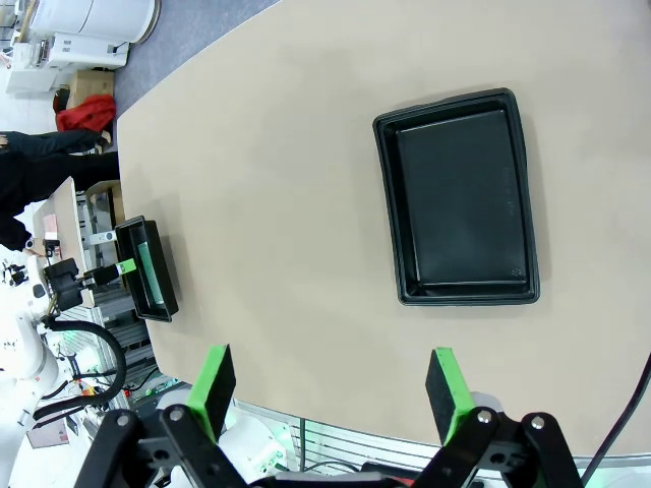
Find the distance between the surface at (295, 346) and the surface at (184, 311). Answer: 26.6cm.
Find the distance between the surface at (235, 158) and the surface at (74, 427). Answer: 264.9cm.
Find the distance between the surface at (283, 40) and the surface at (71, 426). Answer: 285.0cm.
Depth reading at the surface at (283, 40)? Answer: 41.7cm.
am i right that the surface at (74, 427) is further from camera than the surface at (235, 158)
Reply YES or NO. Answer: YES.
